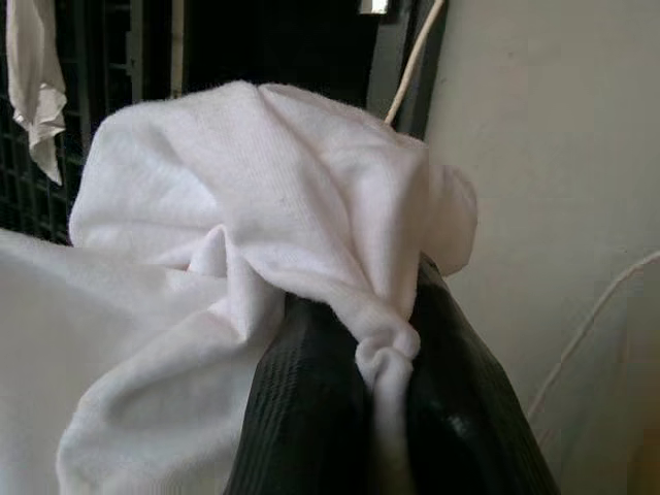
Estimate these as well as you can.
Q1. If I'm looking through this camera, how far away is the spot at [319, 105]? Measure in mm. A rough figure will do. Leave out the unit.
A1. 77

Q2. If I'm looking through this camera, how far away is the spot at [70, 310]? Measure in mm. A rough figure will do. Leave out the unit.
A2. 99

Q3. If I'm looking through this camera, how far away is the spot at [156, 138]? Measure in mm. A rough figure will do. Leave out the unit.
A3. 90

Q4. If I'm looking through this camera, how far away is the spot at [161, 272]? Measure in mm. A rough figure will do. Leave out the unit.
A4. 99

